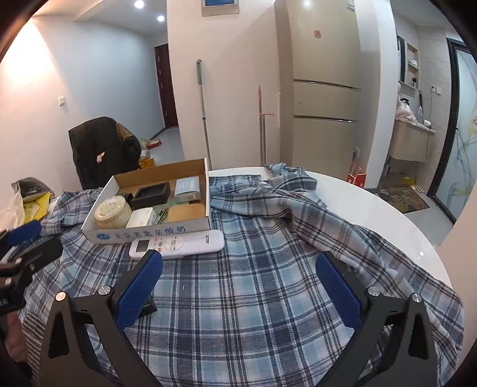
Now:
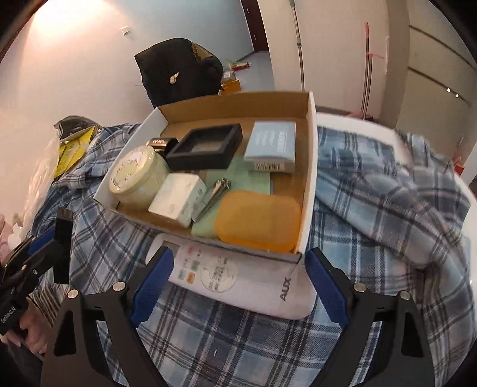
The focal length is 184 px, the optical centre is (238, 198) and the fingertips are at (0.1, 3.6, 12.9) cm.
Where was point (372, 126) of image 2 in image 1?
[249, 168]
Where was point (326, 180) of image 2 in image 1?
[218, 199]
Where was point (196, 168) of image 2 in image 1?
[148, 206]
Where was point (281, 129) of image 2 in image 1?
[191, 180]
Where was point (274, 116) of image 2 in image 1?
[186, 175]
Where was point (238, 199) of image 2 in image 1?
[175, 208]
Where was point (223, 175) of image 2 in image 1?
[164, 206]
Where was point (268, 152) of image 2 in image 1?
[186, 190]
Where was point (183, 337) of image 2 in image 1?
[161, 288]
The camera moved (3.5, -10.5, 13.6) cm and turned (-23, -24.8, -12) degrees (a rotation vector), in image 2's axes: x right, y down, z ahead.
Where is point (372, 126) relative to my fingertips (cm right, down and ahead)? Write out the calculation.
Match in image 1: (249, 168)
Lens distortion: too large to triangulate
Depth ≈ 19.6 cm
Right of the camera ≈ 19.3 cm
Down from the camera ≈ -10.4 cm
Offset = (right, down, depth) − fingertips = (19.3, -10.4, 19.6) − (0.1, 3.6, 12.9) = (19.2, -14.0, 6.7) cm
Between the fingers? no
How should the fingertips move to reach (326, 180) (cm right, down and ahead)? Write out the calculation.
Match in image 1: (218, 199)
Lens distortion: small
Without the rotation = (218, 199) rotated by (23, 24.8, 12) degrees = (311, 123)
Shift in y = 123 − 180 = -57 px
Pixels from centre = 123 − 198 = -75 px
Depth = (focal length × move down − pixels from centre × move ahead) / shift = (184 × (-10.5) − (-75) × 13.6) / (-57) = (-1932 − (-1020)) / (-57) = -912 / (-57) = 16.0 cm
Right of the camera ≈ 8.4 cm
Down from the camera ≈ -1.7 cm
Offset = (right, down, depth) − fingertips = (8.4, -1.7, 16.0) − (0.1, 3.6, 12.9) = (8.3, -5.3, 3.1) cm
Between the fingers? no
